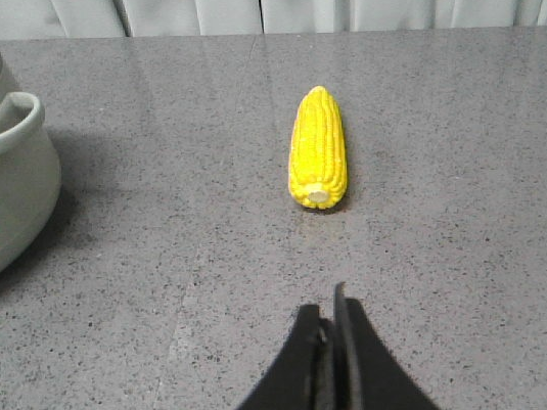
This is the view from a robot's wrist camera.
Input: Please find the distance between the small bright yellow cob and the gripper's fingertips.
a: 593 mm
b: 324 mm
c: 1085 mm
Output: b: 324 mm
